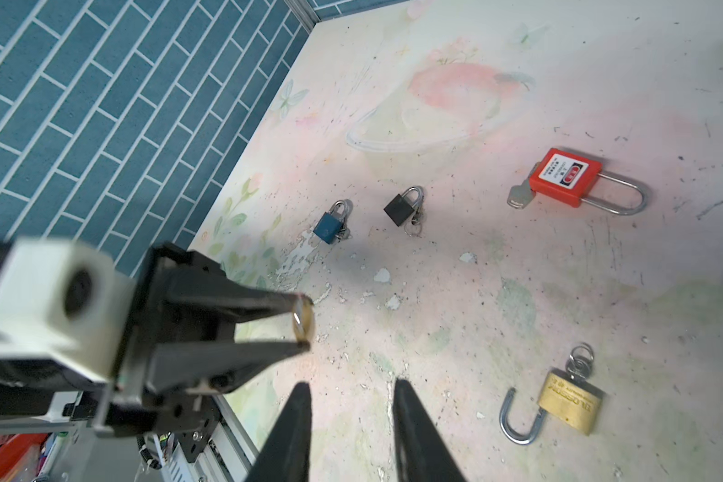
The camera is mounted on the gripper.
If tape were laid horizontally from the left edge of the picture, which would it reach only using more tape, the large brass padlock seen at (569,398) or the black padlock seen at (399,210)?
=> the large brass padlock
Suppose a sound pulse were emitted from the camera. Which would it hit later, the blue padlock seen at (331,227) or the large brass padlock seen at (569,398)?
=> the blue padlock
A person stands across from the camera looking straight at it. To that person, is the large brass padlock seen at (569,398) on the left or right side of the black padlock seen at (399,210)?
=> left
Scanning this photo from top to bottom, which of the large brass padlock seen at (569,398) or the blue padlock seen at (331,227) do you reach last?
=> the large brass padlock
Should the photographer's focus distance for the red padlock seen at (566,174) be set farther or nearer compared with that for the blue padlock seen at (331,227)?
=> nearer
